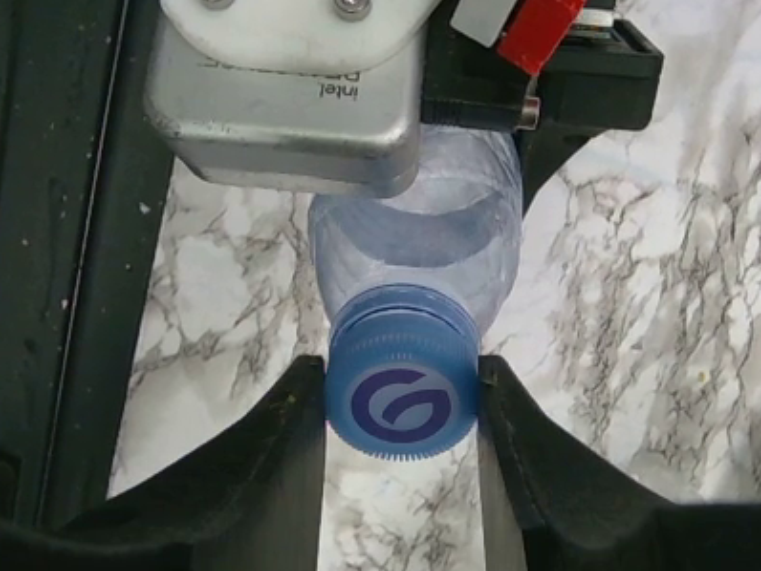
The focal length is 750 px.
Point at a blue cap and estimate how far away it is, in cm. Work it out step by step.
Location: (402, 382)
Endpoints: (402, 285), (402, 457)
Size in pixels = 457 − 285 = 172 px
Real size ≈ 3.4 cm
Distance from the camera = focal length × real size / size in pixels = 750 × 3.4 / 172 = 14.8 cm
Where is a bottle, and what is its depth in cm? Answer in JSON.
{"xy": [415, 268], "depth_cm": 16.5}
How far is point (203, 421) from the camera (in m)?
0.423
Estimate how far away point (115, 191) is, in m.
0.381
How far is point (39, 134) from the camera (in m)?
0.362
